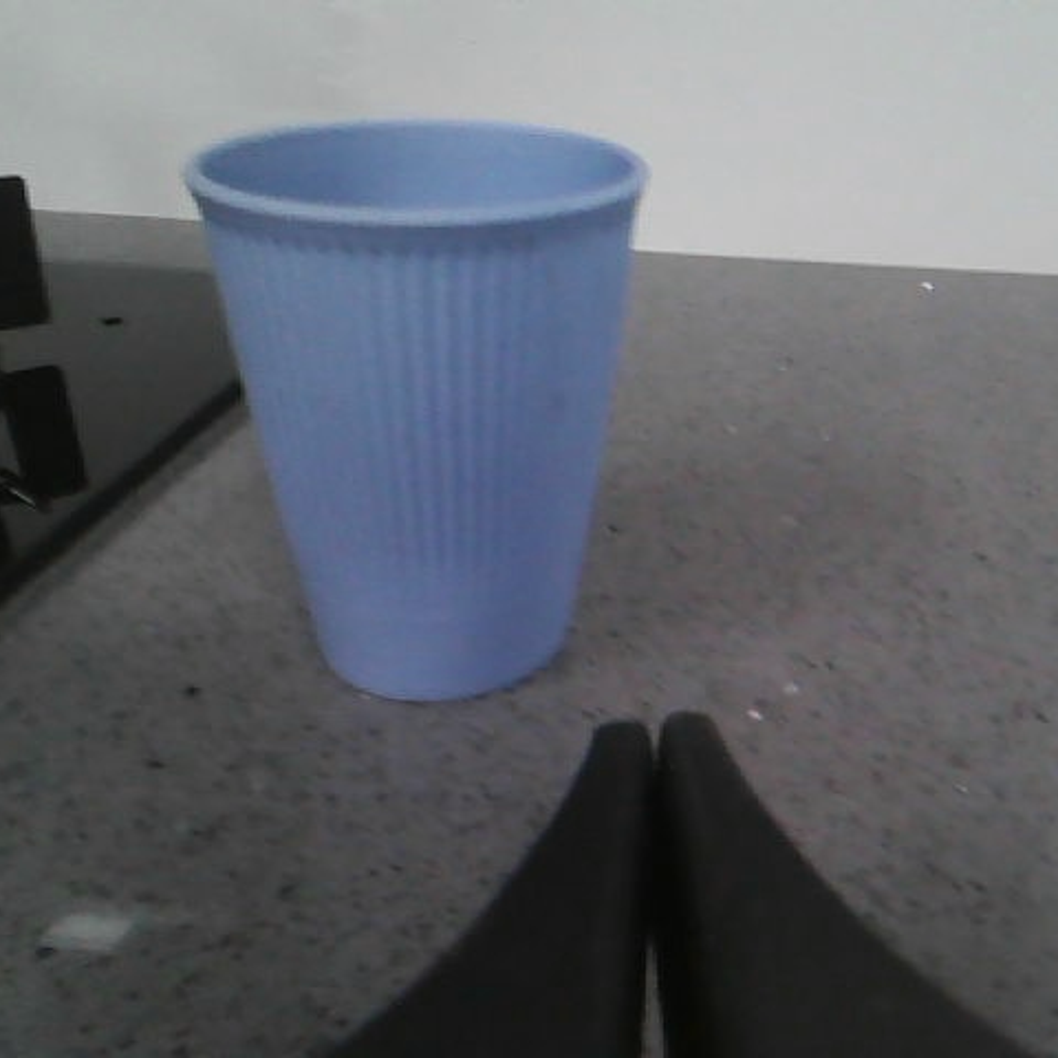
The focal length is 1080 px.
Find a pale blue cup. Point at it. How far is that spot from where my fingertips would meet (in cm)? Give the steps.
Where the fingertips would meet: at (667, 798), depth: about 11.7 cm
Pale blue cup: at (417, 395), depth: about 19.0 cm
Forward = object depth - fingertip depth = 19.0 - 11.7 = 7.3 cm
Right of the fingertips: about -4.4 cm
Down from the fingertips: about -5.1 cm
Distance = sqrt(forward^2 + right^2 + down^2) = sqrt(7.3^2 + (-4.4)^2 + (-5.1)^2) = 9.9 cm
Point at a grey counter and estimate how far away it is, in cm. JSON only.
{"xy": [937, 549], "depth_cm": 30.1}
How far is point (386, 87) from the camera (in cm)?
52.2
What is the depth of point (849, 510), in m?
0.319
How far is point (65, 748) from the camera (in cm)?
21.3
